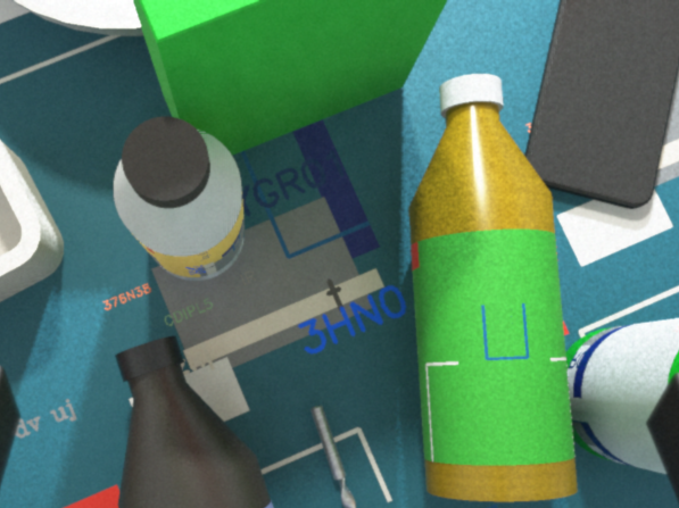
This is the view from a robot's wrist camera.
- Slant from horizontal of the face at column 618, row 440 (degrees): 90 deg
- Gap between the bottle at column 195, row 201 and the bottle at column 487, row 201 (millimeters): 81 millimeters
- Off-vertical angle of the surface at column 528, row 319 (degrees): 76 deg
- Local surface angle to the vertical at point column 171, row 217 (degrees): 24 deg
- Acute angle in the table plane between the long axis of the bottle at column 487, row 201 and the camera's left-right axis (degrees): 87 deg
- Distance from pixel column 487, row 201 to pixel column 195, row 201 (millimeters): 139 millimeters
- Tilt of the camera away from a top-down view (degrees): 11 deg
